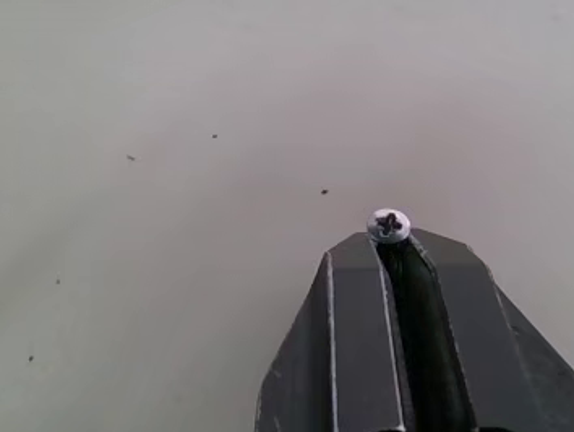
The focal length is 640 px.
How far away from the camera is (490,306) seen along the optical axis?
0.228ft

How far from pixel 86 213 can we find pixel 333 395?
0.269ft

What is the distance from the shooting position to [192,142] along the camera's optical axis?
134mm

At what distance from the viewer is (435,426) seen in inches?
2.52

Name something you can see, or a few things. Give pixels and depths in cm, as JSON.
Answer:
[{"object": "small screw", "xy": [391, 228], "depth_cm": 8.7}]

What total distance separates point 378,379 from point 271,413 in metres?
0.01

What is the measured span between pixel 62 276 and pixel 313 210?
49mm

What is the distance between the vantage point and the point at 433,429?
0.06m

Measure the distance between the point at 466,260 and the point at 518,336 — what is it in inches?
0.53

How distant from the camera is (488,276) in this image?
0.07m

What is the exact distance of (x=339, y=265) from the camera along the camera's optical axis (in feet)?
0.26

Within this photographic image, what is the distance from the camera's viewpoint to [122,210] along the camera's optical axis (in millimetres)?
127

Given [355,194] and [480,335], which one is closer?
[480,335]

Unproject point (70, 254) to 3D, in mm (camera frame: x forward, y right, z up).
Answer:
(124, -42, -7)

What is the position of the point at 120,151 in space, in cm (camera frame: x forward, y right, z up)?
(13.5, -3.5, 1.3)

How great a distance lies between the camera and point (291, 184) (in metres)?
0.13
